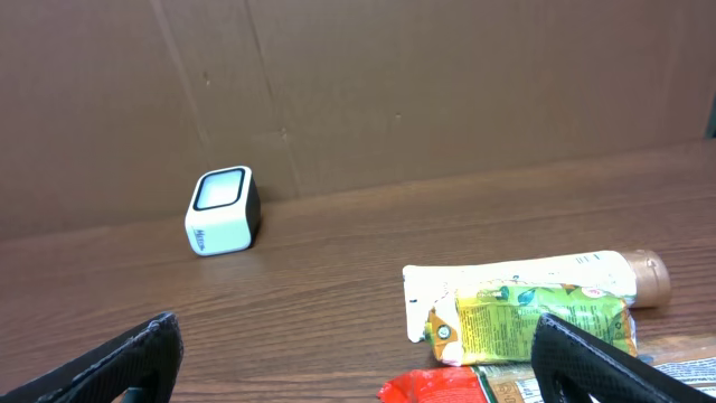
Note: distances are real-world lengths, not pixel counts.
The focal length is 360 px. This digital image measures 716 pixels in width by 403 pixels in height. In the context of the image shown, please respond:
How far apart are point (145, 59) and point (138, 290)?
358 millimetres

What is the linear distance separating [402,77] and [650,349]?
17.43 inches

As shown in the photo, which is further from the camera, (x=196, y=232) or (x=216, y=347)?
(x=196, y=232)

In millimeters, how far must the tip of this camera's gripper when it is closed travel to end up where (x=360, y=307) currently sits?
287

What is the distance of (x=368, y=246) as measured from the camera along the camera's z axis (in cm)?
46.8

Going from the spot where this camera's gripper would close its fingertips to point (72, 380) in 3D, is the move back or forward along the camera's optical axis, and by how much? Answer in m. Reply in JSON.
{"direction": "back", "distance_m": 0.034}

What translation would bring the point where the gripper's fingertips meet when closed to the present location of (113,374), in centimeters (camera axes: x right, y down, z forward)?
(-4.7, -0.1, -2.5)

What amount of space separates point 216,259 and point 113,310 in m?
0.134

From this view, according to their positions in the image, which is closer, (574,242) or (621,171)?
(574,242)

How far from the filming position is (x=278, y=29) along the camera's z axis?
53.7 cm

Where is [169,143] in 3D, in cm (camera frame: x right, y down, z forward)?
(-32.4, -9.8, 63.1)

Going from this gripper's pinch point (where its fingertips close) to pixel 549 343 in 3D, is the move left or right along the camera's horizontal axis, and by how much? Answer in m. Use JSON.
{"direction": "right", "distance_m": 0.047}

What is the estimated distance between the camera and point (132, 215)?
27.72 inches

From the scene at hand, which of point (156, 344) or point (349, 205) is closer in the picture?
point (156, 344)

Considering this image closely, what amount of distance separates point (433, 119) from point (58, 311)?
588mm

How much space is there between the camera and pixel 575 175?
0.539 m

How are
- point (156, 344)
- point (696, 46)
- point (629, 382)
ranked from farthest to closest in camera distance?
point (696, 46), point (156, 344), point (629, 382)

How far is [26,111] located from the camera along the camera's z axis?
0.626 meters

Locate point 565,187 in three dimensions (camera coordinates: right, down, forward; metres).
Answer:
(0.298, -0.017, 0.510)

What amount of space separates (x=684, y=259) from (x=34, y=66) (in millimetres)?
919

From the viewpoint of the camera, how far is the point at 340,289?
403mm

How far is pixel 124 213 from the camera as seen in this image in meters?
0.703

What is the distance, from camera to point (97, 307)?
1.508 ft

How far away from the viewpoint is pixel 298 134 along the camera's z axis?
23.87 inches

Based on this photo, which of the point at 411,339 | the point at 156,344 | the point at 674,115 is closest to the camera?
the point at 156,344

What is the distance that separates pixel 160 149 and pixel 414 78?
453 mm

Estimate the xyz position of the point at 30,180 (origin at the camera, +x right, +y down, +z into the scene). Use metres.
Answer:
(-0.621, -0.036, 0.688)
